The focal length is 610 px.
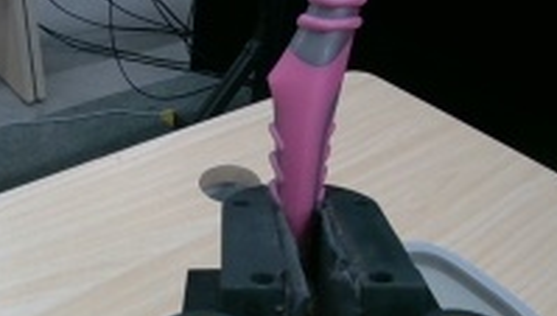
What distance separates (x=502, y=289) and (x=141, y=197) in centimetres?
27.9

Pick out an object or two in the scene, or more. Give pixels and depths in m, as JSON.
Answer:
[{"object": "pink handle", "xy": [298, 138], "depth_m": 0.097}]

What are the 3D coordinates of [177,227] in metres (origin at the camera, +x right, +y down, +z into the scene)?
(-0.072, 0.050, 0.428)

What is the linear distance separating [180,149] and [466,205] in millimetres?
237

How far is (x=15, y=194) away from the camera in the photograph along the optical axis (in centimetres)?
43.4

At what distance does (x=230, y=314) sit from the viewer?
0.248 ft

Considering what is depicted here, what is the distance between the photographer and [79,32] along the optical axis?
81.18 inches

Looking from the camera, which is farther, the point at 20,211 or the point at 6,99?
the point at 6,99

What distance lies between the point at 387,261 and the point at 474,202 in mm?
441

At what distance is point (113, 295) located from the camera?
36.9 cm

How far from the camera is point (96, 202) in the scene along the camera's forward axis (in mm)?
438

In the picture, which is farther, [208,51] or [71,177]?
[208,51]

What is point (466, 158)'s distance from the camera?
55.3 centimetres

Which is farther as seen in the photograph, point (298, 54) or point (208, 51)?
point (208, 51)

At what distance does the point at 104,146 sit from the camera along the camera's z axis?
159.6 cm

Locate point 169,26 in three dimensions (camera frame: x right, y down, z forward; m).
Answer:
(-0.386, -0.460, 2.148)

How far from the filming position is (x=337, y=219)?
96 mm
